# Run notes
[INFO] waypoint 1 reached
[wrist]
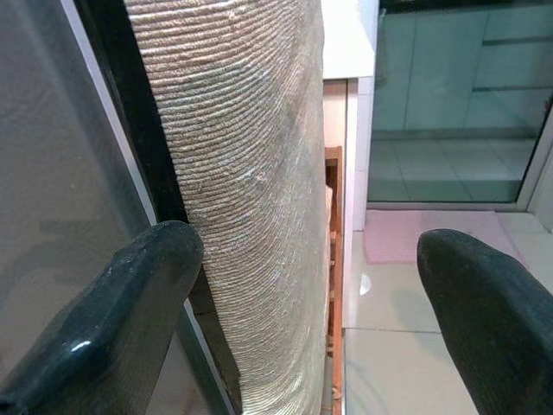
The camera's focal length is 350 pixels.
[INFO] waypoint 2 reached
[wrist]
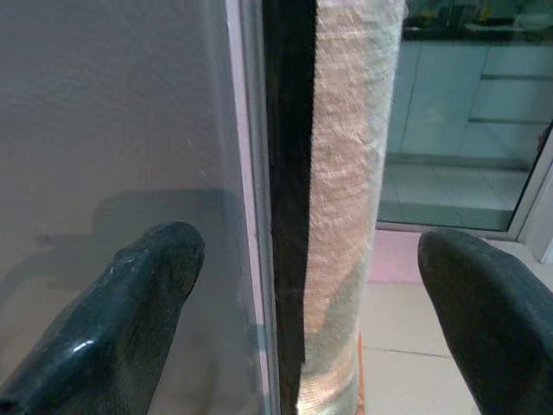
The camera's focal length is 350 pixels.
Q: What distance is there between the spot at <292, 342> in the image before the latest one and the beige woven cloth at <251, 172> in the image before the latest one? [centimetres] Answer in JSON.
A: {"result_cm": 10.0}
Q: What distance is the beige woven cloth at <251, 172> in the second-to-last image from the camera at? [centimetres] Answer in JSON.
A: {"result_cm": 10.3}
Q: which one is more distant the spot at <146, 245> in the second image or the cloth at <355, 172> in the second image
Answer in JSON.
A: {"result": "cloth at <355, 172> in the second image"}
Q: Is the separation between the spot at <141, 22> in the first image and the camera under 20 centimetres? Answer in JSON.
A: {"result": true}
